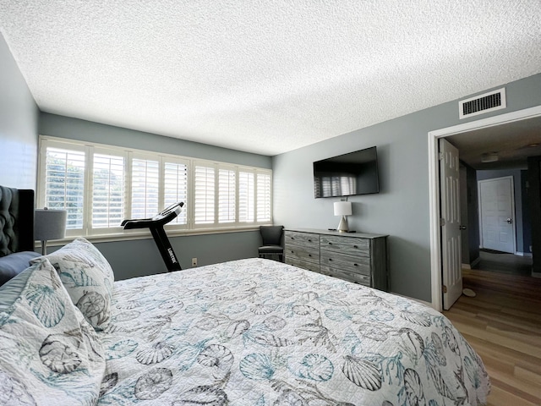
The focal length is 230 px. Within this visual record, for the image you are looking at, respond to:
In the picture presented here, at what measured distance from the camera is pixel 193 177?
12.8ft

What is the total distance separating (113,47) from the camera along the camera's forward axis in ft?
5.62

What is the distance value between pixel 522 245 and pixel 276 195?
6.30 meters

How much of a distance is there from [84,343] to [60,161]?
3044mm

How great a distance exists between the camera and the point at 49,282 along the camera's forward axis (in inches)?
33.6

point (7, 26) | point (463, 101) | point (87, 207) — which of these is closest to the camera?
point (7, 26)

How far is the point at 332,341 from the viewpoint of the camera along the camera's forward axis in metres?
0.92

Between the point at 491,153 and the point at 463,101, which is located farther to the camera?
the point at 491,153

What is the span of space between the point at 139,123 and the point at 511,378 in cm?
452

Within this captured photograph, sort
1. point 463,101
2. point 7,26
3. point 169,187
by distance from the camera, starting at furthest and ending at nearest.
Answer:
point 169,187
point 463,101
point 7,26

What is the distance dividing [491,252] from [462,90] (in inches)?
234

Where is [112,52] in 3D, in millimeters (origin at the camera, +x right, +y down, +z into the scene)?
(-1224, -1172, 1757)

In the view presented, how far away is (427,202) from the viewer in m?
2.75

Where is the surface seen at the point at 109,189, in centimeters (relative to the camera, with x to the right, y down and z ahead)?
(-224, -18, 315)

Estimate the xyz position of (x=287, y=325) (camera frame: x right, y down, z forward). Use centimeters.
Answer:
(8, 57, 106)

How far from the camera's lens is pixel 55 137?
2832 millimetres

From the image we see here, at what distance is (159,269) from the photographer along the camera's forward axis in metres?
3.48

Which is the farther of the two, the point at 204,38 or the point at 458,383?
the point at 204,38

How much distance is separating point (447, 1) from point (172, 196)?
3.70 metres

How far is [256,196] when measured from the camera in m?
4.77

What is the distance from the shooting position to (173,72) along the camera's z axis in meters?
2.02

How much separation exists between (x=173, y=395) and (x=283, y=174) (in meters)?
4.33

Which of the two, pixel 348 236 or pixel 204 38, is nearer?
pixel 204 38
